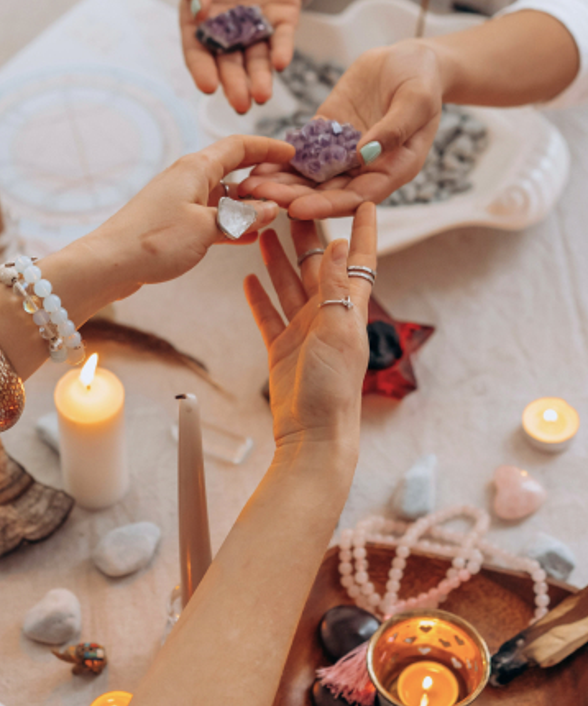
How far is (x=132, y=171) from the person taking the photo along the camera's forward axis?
1215 millimetres

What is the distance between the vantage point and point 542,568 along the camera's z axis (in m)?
0.84

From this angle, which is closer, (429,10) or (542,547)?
(542,547)

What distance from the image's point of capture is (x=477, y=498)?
91 centimetres

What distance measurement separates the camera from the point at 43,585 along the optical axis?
818 millimetres

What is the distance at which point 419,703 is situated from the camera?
715 mm

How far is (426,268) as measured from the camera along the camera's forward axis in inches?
44.8

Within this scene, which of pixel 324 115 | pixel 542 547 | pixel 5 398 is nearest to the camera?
pixel 5 398

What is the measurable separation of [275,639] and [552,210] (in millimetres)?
811

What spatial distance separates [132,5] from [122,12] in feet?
0.07

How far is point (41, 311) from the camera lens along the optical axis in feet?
2.33

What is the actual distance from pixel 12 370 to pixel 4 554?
0.22 metres

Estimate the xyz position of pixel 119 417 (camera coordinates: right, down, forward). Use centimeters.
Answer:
(-17, 6, 83)

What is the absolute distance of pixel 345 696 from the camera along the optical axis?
0.70 metres

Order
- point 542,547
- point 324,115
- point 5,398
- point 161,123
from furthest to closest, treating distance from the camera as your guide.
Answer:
point 161,123, point 324,115, point 542,547, point 5,398

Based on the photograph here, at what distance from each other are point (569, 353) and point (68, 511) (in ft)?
1.97

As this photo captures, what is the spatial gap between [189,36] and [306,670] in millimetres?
781

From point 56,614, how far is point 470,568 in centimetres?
37

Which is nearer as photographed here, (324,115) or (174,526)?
(174,526)

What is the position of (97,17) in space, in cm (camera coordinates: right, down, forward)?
(-32, -54, 140)

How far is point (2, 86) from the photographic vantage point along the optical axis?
51.1 inches

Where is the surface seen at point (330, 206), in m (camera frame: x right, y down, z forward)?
(0.04, -0.15, 0.89)

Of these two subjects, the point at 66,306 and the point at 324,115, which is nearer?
the point at 66,306
